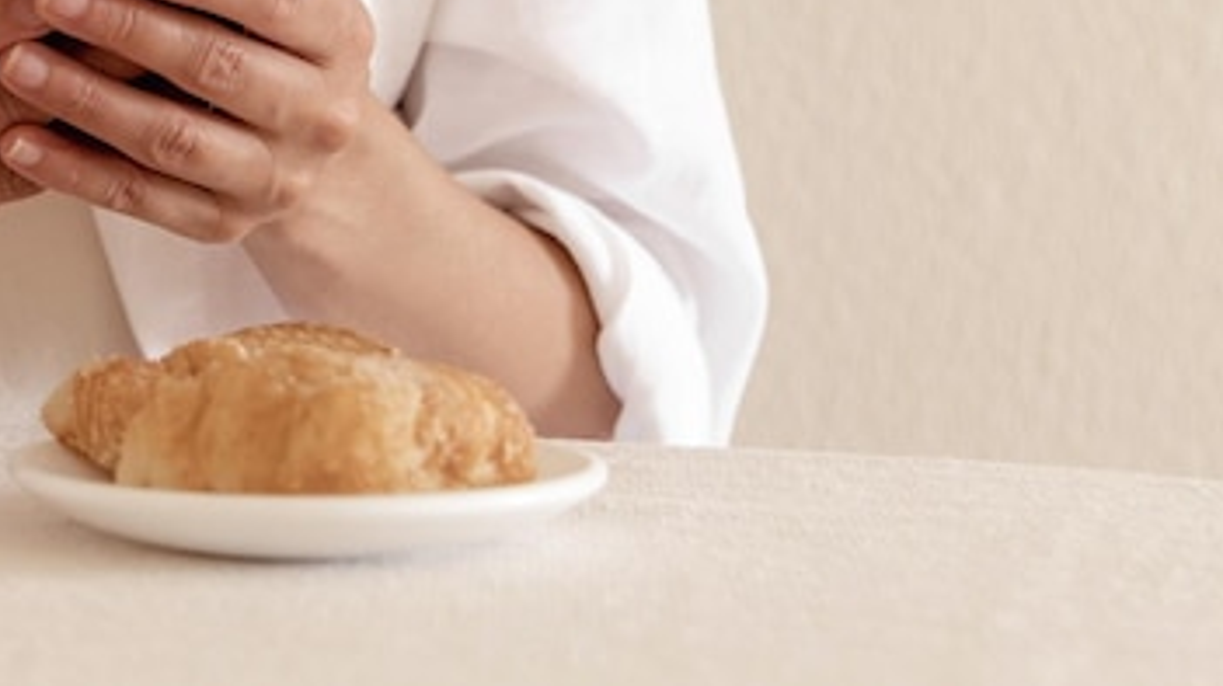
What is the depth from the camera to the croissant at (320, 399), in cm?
66.3
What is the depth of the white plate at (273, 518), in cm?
63.9
